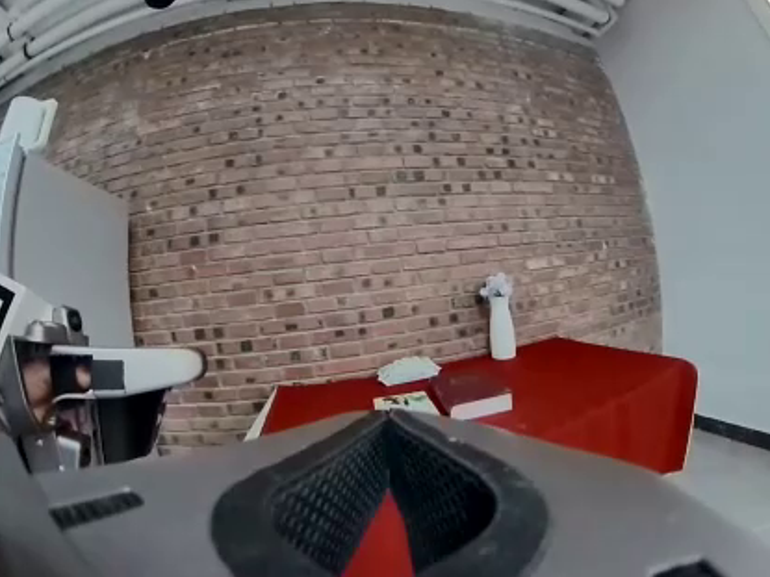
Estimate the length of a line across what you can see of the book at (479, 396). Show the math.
True span ~ 17.8 cm
Edges: (436, 396), (511, 396)
Span in pixels = 511 - 436 = 75 px
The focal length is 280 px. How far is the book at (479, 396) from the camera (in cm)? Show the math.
Depth = focal length * true span / span in pixels = 280 * 17.8 / 75 = 66.5 cm
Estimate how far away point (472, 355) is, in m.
1.090
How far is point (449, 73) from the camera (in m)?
1.156
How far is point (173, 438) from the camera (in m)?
0.860
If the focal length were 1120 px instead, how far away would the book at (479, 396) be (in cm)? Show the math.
Depth = focal length * true span / span in pixels = 1120 * 17.8 / 75 = 265.8 cm
